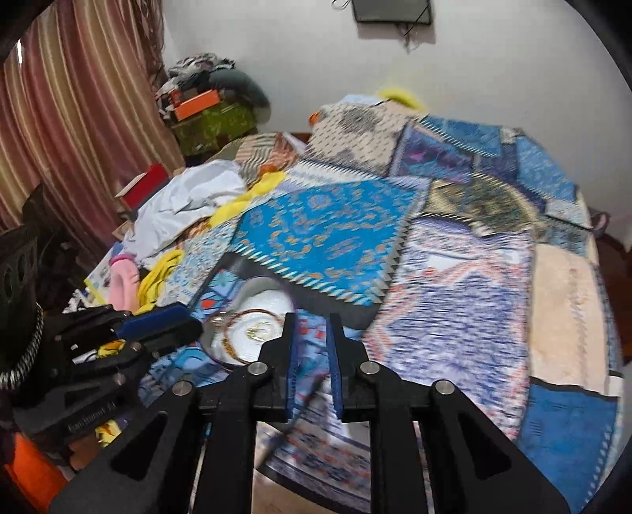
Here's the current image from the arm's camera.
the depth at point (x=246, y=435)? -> 5 cm
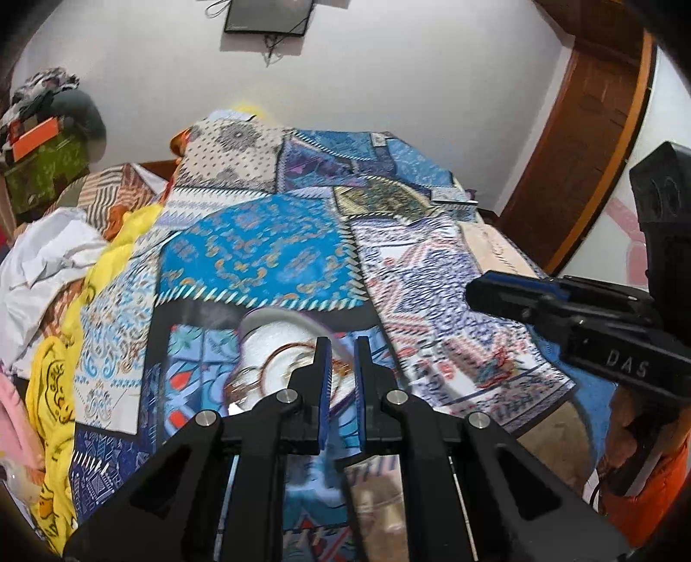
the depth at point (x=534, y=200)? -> 161 cm
